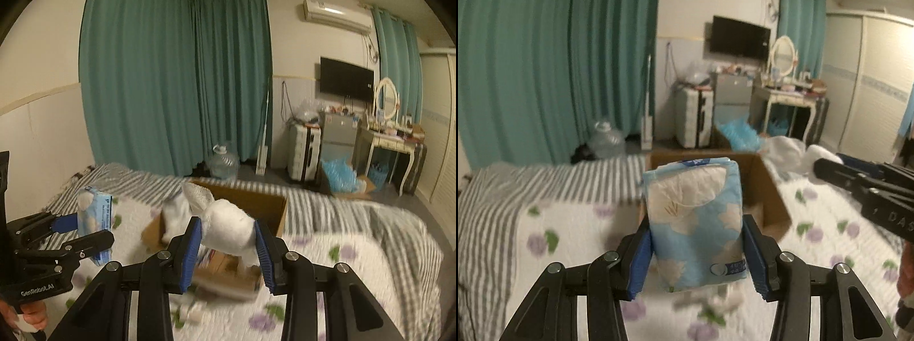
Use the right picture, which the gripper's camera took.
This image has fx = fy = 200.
[request] Does the blue flowered tissue pack near [696, 226] measure wider than 2.3 centimeters across? Return a boolean.
[reply] True
